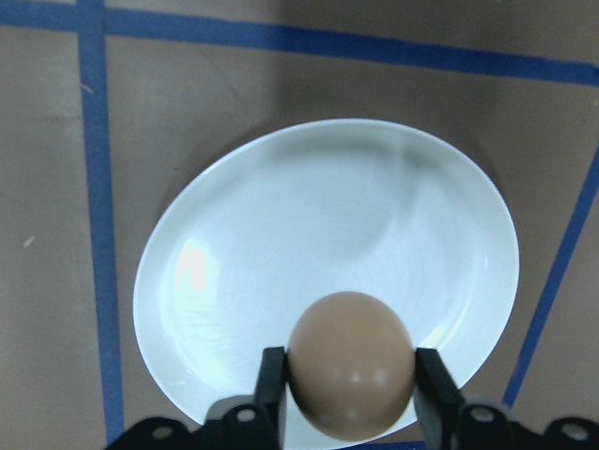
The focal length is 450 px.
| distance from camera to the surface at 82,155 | 0.19 meters. |
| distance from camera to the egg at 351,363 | 0.13 meters. |
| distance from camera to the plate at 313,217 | 0.21 meters. |
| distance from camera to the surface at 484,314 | 0.24 meters. |
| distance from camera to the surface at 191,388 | 0.24 meters. |
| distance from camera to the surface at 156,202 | 0.20 meters. |
